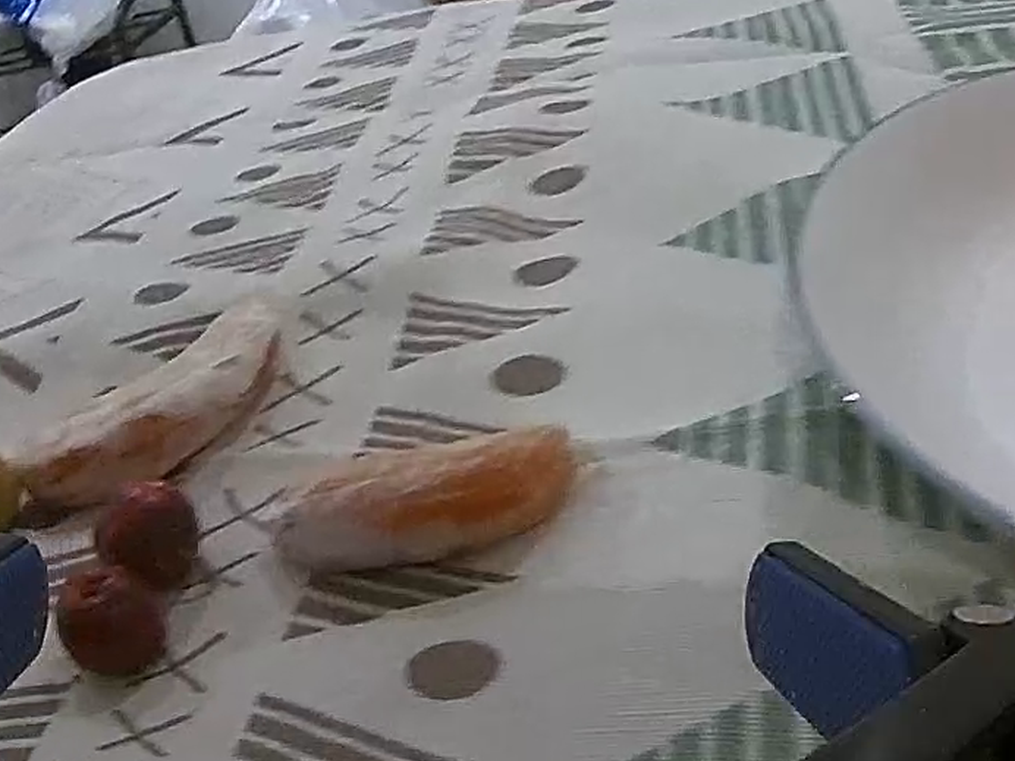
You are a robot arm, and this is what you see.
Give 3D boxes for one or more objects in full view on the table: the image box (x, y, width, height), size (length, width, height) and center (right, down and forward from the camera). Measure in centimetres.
wrapped orange sausage: [274, 427, 304, 143]; [6.5, 1.6, 1.9]; [-1.7, 2.8, 23.2] cm

